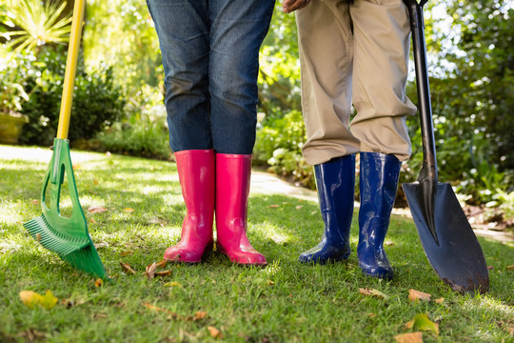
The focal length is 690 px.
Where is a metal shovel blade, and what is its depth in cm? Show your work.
Location: (449, 239)
Opposite edges: (418, 183), (481, 292)
Span in pixels = sqrt((481 - 418)^2 + (292 - 183)^2) = 126 px
Actual span: about 34.4 cm
Distance from the camera = focal length * actual span / span in pixels = 690 * 34.4 / 126 = 188.4 cm
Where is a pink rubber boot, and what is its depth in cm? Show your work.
Location: (195, 205)
Opposite edges: (190, 262), (199, 150)
Span in pixels = sqrt((199 - 190)^2 + (262 - 150)^2) = 112 px
Actual span: about 31.0 cm
Distance from the camera = focal length * actual span / span in pixels = 690 * 31.0 / 112 = 191.0 cm
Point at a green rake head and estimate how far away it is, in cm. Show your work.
Location: (63, 226)
Opposite edges: (55, 138), (77, 268)
Span in pixels = sqrt((77 - 55)^2 + (268 - 138)^2) = 132 px
Actual span: about 31.8 cm
Distance from the camera = focal length * actual span / span in pixels = 690 * 31.8 / 132 = 166.2 cm
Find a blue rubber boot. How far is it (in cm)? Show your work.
Location: (376, 211)
Opposite edges: (372, 275), (380, 153)
Span in pixels = sqrt((380 - 372)^2 + (275 - 153)^2) = 122 px
Actual span: about 33.5 cm
Distance from the camera = focal length * actual span / span in pixels = 690 * 33.5 / 122 = 189.5 cm
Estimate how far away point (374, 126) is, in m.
1.907
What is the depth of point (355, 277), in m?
1.804
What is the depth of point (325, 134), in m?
2.002
